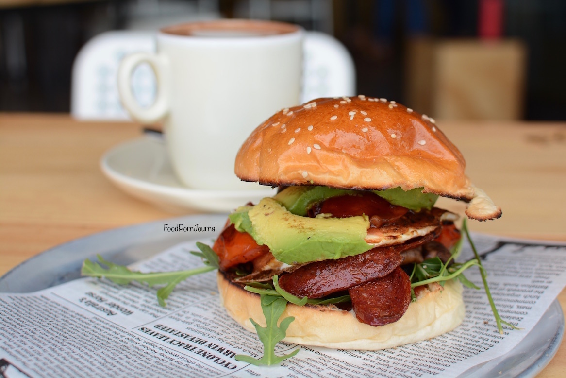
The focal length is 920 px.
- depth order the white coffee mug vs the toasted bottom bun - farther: white coffee mug
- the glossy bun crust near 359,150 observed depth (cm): 39.0
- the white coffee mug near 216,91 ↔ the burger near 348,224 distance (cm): 16.3
